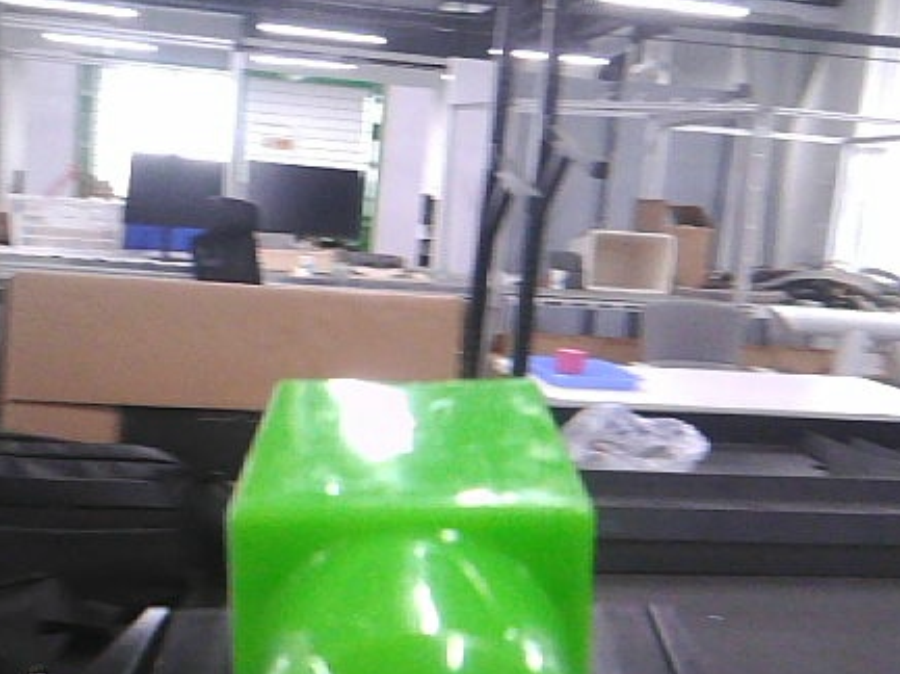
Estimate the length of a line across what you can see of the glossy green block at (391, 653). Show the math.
Physical size ~ 3.1 cm
Opposite edges: (233, 653), (589, 653)
Size in pixels = 589 - 233 = 356 px
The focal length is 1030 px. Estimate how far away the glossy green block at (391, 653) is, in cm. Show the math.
Distance = focal length * physical size / size in pixels = 1030 * 3.1 / 356 = 9.0 cm
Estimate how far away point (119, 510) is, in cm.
83.4
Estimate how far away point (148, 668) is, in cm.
10.3
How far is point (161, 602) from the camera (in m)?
0.843
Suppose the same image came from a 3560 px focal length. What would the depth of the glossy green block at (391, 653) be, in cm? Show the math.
Distance = focal length * physical size / size in pixels = 3560 * 3.1 / 356 = 31.0 cm
